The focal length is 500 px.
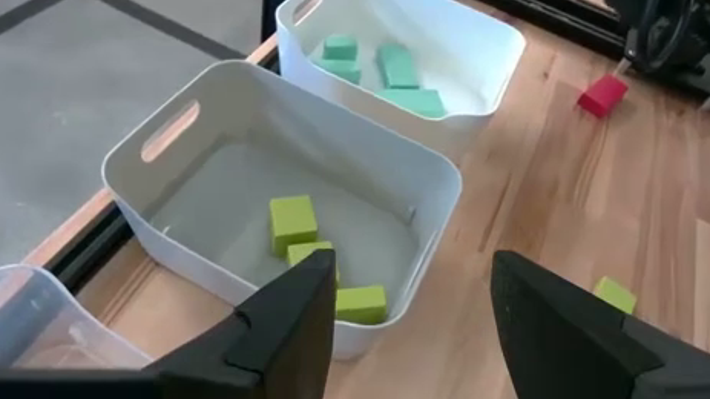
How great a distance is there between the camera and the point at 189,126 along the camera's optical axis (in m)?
0.36

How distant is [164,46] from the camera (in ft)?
5.76

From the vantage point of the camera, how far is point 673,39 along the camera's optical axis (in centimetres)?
38.9

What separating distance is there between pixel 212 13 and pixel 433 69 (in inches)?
64.73

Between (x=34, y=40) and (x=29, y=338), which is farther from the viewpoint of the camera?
(x=34, y=40)

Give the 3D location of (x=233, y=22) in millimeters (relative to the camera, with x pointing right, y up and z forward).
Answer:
(-460, 677, 1901)

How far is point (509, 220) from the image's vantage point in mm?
423

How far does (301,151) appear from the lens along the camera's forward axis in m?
0.40

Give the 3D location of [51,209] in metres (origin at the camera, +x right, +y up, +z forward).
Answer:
(-0.789, -0.025, 1.324)

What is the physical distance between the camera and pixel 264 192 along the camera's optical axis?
0.39m

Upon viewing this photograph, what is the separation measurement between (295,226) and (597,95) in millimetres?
373

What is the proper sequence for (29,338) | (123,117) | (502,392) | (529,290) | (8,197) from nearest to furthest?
(529,290), (29,338), (502,392), (8,197), (123,117)

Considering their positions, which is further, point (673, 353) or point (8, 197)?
point (8, 197)

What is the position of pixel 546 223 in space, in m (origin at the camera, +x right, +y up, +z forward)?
(0.168, -0.021, 0.427)

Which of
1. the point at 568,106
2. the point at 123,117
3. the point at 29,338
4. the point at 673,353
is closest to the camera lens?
the point at 673,353

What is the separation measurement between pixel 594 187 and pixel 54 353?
0.45m

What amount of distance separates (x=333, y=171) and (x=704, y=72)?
483 millimetres

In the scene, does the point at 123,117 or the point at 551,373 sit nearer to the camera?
the point at 551,373

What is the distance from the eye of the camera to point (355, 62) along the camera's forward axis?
46.5 cm

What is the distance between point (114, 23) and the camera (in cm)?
179.2

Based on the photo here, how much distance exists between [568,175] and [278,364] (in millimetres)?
459

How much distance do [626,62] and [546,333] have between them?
0.61 meters

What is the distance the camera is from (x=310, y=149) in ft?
1.30
